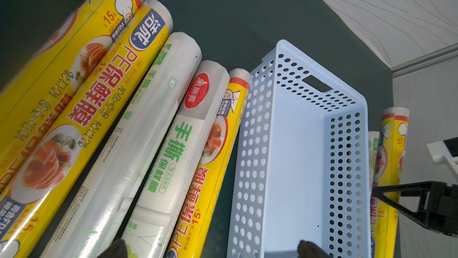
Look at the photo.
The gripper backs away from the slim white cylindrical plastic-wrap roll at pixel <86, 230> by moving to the right.
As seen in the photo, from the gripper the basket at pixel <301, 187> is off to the right.
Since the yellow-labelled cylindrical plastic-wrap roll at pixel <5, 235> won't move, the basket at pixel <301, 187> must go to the left in the image to meet it.
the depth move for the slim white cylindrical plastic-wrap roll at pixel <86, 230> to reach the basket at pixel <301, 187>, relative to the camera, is farther
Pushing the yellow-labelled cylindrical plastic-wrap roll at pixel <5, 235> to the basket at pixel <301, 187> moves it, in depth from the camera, farther
